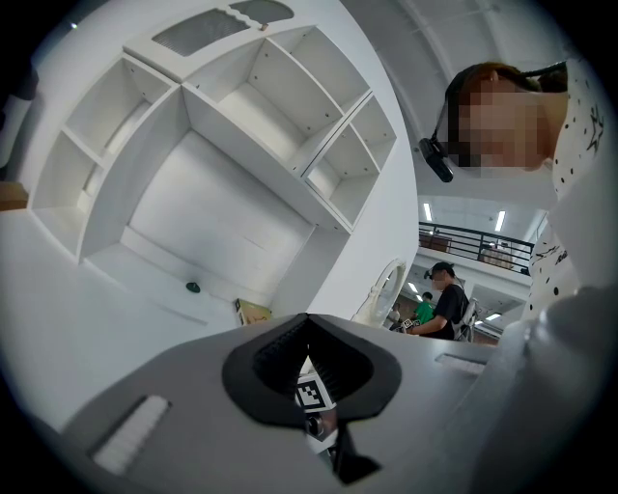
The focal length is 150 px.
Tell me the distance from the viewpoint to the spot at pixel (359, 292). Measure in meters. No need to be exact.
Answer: about 1.12 meters
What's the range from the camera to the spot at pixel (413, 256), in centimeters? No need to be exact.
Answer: about 181 centimeters
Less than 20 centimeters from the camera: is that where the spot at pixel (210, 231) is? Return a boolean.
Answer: false
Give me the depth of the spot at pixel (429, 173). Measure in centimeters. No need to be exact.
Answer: about 359 centimeters
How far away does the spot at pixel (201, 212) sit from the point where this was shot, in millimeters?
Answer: about 457 millimeters
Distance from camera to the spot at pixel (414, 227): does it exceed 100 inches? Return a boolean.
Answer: false
